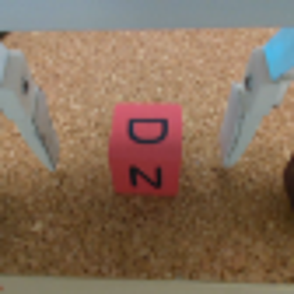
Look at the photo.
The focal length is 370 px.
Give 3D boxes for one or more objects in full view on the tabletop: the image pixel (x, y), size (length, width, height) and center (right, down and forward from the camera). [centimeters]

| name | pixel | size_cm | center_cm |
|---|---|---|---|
| red letter block | [145, 141] | [3.5, 3.4, 3.6] | [0.0, 0.3, 19.2] |

